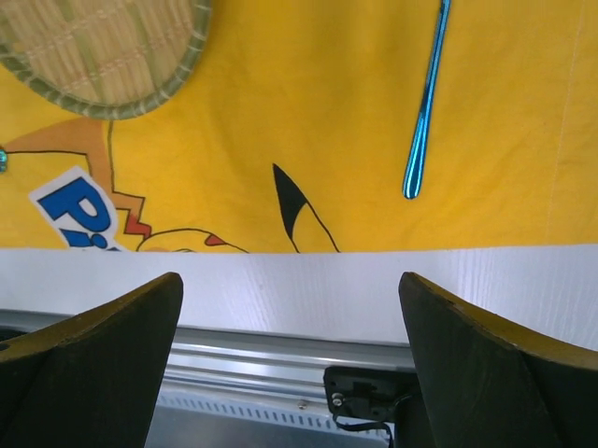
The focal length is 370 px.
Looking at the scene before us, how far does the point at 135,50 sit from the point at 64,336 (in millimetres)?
202

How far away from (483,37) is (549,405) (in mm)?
188

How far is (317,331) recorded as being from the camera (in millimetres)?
345

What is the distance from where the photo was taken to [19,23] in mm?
233

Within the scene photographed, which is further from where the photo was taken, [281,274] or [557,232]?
[281,274]

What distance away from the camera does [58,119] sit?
0.910ft

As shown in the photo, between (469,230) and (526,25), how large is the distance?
12.4cm

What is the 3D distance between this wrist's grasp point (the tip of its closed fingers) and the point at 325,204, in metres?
0.123

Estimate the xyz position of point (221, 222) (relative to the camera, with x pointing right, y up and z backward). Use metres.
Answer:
(-0.062, 0.004, -0.294)

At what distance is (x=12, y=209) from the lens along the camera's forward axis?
0.345 meters

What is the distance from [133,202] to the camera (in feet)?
1.006

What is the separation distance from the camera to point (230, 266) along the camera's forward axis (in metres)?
0.323

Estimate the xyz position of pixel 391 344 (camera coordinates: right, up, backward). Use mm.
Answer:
(84, -107, -332)

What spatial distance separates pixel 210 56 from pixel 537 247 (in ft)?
0.812

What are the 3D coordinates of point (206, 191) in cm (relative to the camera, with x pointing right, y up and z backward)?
(-7.1, 2.7, -28.1)

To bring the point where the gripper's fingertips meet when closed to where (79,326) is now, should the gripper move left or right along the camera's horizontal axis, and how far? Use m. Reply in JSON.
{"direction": "left", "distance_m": 0.050}

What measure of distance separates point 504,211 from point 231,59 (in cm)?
19.8

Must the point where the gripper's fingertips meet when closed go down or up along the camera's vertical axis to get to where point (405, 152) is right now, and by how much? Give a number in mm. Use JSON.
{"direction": "up", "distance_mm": 67}

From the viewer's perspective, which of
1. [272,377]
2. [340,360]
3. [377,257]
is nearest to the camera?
[377,257]

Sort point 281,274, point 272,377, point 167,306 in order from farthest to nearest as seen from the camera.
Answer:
point 272,377
point 281,274
point 167,306

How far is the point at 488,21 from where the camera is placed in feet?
0.602

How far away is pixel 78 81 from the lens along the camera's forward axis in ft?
0.793

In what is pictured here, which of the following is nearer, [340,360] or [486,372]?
[486,372]

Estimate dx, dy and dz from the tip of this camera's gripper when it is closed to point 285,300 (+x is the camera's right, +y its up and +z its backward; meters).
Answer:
(-0.008, -0.046, -0.181)

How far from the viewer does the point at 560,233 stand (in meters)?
0.236

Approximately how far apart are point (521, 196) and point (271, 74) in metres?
0.173

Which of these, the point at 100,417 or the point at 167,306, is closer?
the point at 100,417
